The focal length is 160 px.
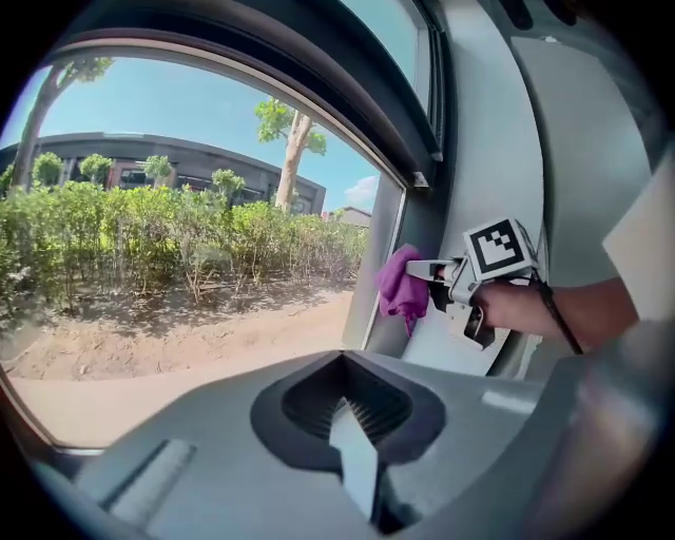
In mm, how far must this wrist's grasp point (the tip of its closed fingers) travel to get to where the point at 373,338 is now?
425

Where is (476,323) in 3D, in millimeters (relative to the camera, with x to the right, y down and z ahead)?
(189, 72, 170)

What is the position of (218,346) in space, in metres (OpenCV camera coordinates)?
(-0.565, 0.362, 0.611)

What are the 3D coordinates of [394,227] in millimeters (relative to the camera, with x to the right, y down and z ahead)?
(167, -127, 438)

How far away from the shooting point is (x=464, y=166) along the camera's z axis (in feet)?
1.036

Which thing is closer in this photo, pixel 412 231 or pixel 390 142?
pixel 390 142

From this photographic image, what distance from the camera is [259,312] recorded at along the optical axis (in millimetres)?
996

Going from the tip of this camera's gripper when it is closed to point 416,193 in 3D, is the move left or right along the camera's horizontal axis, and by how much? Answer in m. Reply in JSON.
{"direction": "right", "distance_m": 0.211}

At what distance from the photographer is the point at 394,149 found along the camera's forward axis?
0.282 metres

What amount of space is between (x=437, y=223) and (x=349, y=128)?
1.016ft

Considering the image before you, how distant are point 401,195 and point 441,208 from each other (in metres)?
0.118

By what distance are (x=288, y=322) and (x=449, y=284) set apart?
95.6cm

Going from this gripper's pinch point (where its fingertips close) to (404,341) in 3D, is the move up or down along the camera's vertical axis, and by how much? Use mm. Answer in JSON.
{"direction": "down", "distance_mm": 173}

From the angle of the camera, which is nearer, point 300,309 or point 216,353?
point 216,353

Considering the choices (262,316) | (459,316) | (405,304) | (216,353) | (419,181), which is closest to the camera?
(459,316)

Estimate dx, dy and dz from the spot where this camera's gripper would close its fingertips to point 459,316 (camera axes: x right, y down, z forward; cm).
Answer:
(16.0, 1.0, 7.3)

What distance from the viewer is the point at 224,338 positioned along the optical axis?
2.211 ft

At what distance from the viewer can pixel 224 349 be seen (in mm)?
604

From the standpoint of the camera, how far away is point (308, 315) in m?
1.110

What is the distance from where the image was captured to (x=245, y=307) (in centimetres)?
101.9

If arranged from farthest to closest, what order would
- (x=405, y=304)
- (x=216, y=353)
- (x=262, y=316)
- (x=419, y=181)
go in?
(x=262, y=316) → (x=216, y=353) → (x=419, y=181) → (x=405, y=304)

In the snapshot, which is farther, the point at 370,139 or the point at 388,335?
the point at 388,335

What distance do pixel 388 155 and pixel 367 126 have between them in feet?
0.284

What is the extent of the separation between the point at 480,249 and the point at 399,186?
33.3 centimetres

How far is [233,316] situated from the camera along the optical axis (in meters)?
0.864

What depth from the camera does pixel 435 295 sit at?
9.89 inches

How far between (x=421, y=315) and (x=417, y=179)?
35.6 cm
